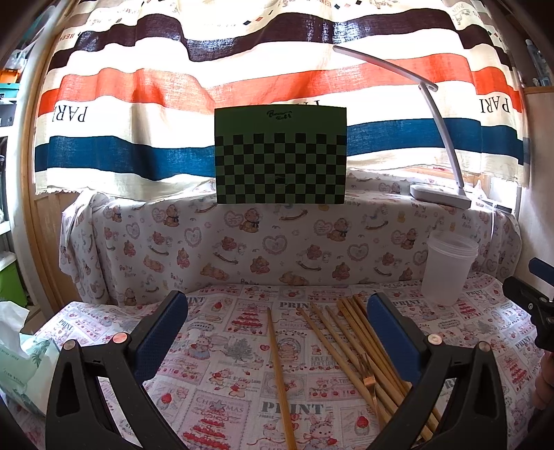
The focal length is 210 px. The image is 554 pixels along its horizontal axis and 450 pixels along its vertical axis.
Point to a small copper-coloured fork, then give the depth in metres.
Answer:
(369, 379), 0.156 metres

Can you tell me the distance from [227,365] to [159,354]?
14.9 cm

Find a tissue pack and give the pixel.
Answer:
[21, 363]

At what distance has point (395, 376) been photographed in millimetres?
151

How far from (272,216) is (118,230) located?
0.978 feet

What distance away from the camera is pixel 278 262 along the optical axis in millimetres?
330

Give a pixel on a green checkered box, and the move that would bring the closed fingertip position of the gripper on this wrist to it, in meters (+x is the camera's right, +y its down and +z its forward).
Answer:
(280, 156), offset (0.007, -0.130, 0.128)

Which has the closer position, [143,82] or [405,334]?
[405,334]

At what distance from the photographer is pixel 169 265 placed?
0.342m

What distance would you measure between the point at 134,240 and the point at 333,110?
0.393 meters

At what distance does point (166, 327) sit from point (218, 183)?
0.737 feet

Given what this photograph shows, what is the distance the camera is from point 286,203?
11.86 inches

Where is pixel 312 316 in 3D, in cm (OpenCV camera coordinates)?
(5.1, 11.6, 27.1)

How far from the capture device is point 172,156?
310 mm

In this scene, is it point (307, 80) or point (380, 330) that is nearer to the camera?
point (380, 330)

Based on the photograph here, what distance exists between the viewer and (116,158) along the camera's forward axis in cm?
27.4

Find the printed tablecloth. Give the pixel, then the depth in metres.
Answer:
(225,346), 0.213 metres

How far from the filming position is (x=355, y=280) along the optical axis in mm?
338

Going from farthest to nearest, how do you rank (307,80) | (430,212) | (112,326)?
1. (307,80)
2. (430,212)
3. (112,326)

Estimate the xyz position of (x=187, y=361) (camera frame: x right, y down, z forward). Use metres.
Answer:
(-0.096, 0.142, 0.186)

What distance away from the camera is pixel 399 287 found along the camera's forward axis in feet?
1.053
